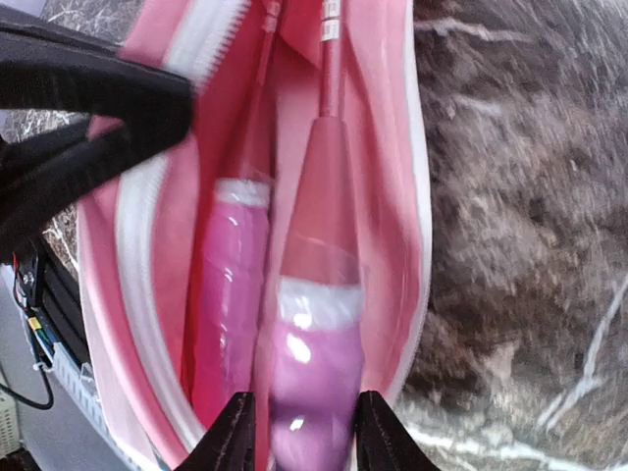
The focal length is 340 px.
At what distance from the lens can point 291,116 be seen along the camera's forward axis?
123 mm

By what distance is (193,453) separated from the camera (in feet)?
0.197

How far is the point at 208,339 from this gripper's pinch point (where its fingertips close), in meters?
0.038

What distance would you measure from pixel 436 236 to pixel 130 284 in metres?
0.103

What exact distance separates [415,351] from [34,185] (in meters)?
0.135

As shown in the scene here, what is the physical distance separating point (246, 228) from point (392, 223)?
5.1 centimetres

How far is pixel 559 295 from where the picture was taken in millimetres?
97

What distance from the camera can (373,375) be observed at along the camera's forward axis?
0.404 ft

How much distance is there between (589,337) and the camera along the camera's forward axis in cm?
9.1

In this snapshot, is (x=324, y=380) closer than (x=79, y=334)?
Yes

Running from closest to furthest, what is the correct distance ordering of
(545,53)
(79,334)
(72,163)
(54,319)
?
(72,163), (545,53), (79,334), (54,319)

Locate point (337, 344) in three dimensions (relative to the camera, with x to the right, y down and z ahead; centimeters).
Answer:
(0.8, 2.6, 7.7)

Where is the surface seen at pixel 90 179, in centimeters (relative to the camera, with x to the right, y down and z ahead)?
(-5.0, -1.3, 6.6)

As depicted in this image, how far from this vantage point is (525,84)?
0.321 ft

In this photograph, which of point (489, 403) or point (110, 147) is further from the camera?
point (489, 403)

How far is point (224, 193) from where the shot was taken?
115 millimetres

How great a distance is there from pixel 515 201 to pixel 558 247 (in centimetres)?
2.4

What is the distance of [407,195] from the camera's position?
0.376 feet

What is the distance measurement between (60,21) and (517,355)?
0.473 metres

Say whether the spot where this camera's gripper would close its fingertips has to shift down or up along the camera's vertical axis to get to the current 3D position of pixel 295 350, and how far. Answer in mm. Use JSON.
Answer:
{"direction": "up", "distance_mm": 25}

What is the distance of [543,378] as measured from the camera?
0.325 feet

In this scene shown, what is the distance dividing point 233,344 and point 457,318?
0.081 meters

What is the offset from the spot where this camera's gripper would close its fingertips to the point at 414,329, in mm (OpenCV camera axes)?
(40, -17, 24)

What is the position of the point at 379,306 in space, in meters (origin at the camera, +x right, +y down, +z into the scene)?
(0.027, 0.026, 0.120)

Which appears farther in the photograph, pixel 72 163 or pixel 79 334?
pixel 79 334

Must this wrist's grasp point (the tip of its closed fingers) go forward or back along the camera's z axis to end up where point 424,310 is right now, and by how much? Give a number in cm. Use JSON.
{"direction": "forward", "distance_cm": 2.4}

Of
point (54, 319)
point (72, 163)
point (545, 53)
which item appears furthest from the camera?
point (54, 319)
